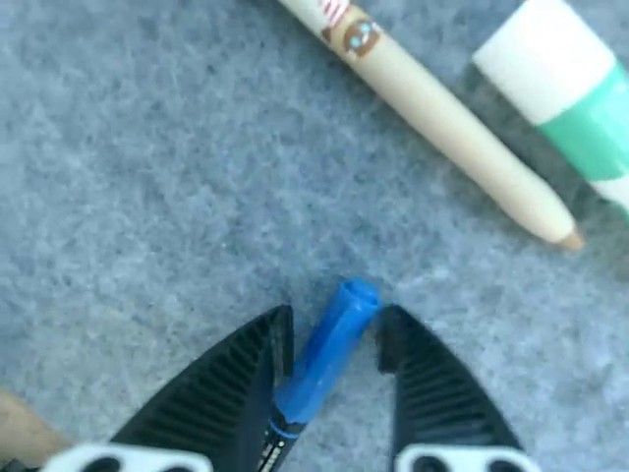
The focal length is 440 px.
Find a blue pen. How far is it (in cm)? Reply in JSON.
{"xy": [324, 359], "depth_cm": 11.4}
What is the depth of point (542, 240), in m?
0.112
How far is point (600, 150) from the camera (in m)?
0.092
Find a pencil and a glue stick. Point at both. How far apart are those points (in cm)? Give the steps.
Pencil: at (442, 112), depth: about 10.0 cm
Glue stick: at (580, 118), depth: about 9.1 cm
Difference across the image: about 2.6 cm
Depth difference = 10.0 - 9.1 = 0.9 cm
Straight-line distance = sqrt(difference across the image^2 + depth difference^2) = sqrt(2.6^2 + 0.9^2) = 2.8 cm
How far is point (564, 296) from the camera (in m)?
0.114
